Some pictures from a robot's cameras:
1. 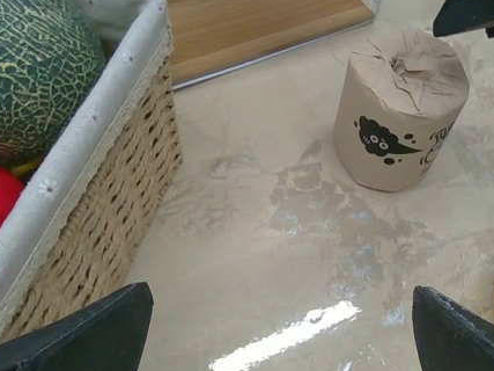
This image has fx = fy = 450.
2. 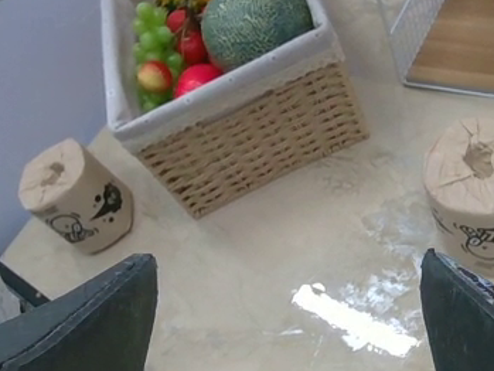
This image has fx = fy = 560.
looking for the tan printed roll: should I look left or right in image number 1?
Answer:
right
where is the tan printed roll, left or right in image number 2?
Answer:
left
